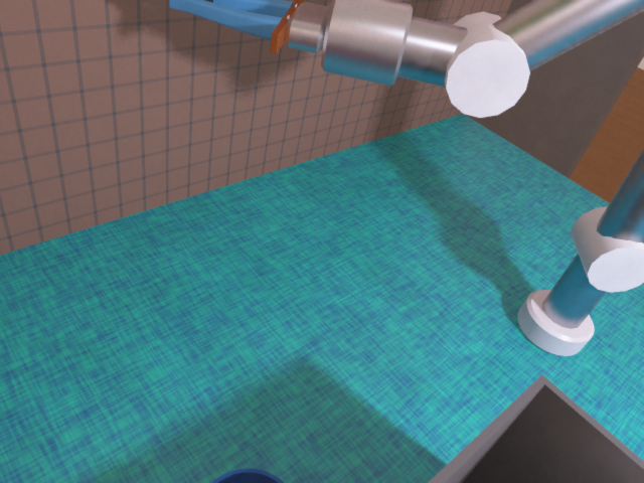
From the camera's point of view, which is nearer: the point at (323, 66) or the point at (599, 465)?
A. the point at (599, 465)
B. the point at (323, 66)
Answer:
A.
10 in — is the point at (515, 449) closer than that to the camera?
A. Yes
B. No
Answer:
B.
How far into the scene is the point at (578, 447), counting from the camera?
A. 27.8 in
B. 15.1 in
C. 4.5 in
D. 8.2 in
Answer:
B.
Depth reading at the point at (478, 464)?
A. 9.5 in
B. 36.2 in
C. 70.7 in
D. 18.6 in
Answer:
D.
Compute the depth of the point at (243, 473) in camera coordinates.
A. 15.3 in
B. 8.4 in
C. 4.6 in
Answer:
A.
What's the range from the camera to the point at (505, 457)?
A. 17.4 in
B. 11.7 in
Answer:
A.
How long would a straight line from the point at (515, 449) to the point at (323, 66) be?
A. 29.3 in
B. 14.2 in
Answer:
B.
